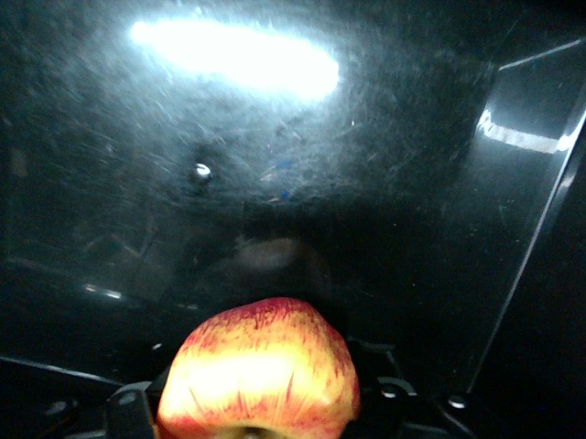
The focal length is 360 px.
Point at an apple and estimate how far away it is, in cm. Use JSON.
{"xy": [265, 370], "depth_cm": 10.5}
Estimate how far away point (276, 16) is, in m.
0.134
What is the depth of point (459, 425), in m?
0.094
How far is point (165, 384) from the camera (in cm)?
12.0
